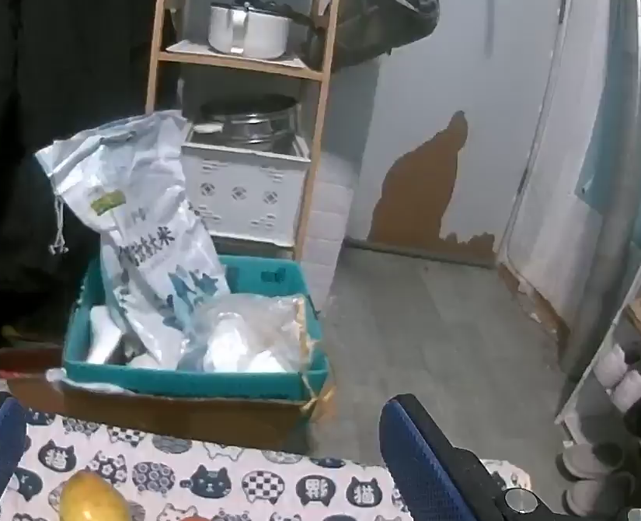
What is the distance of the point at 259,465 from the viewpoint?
444mm

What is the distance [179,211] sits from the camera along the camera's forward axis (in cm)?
70.3

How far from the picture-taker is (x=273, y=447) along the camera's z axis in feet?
2.244

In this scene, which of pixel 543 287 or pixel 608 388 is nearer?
pixel 608 388

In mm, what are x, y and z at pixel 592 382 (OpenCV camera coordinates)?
(751, 309, 1113)

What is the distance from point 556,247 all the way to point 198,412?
5.024ft

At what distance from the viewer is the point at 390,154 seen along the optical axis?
1.683 metres

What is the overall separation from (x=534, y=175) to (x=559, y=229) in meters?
0.238

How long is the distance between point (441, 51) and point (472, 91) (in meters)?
0.186

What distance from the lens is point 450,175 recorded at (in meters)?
1.751

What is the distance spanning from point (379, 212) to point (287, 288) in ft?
3.325

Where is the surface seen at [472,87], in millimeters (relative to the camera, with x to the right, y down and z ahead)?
(571, -608, 1597)

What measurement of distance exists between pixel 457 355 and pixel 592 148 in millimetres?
896

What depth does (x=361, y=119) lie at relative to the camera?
112.8 centimetres

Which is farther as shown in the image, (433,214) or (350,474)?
(433,214)

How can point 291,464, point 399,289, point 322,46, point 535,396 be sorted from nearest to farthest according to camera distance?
point 291,464 → point 322,46 → point 535,396 → point 399,289

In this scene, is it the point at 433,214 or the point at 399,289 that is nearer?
the point at 399,289

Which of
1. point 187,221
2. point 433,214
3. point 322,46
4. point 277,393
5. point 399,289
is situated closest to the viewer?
point 277,393

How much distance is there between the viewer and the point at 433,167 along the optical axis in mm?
1726

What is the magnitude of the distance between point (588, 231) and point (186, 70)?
141.8cm

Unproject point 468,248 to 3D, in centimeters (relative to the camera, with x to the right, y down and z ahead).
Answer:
(61.7, -5.0, 191.6)

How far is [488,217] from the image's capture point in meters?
1.861

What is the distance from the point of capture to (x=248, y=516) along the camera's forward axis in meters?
0.404
